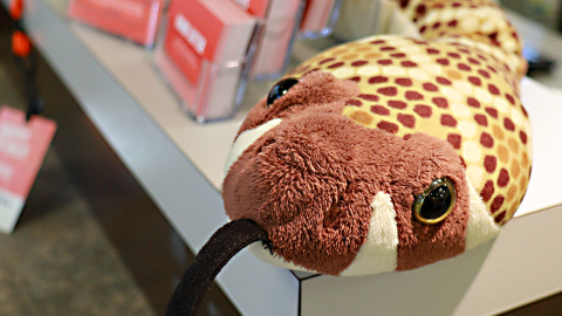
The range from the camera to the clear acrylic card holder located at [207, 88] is 0.65 metres.
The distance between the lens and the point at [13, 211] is 0.88 metres.
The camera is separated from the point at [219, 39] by 0.63 metres.
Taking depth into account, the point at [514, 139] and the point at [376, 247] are 0.11 metres apart.
